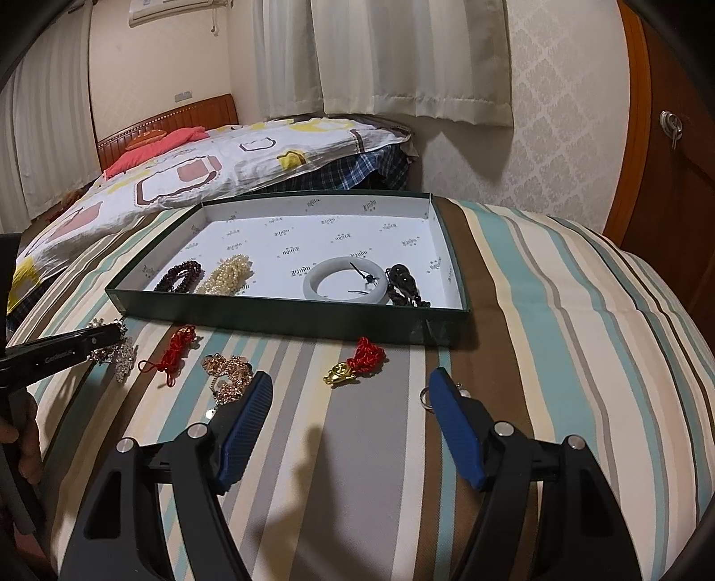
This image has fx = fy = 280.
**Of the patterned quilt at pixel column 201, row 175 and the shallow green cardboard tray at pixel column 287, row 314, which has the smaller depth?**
the shallow green cardboard tray

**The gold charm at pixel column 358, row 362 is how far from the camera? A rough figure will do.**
164 mm

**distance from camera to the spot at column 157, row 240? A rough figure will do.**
273 mm

